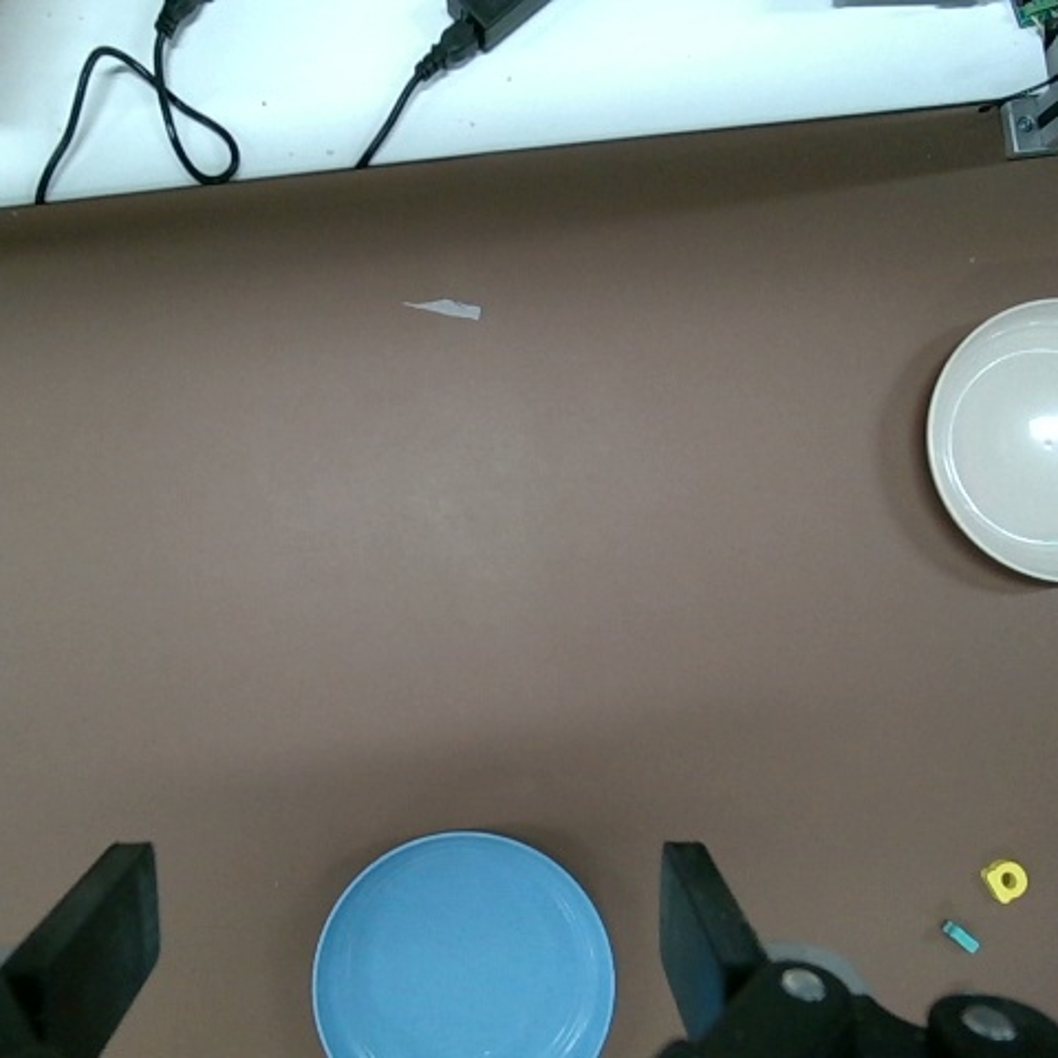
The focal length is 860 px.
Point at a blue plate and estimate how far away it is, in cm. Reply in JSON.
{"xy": [466, 948], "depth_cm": 57.3}
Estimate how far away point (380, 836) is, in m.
0.581
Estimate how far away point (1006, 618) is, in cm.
59.5
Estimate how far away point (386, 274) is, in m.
0.605
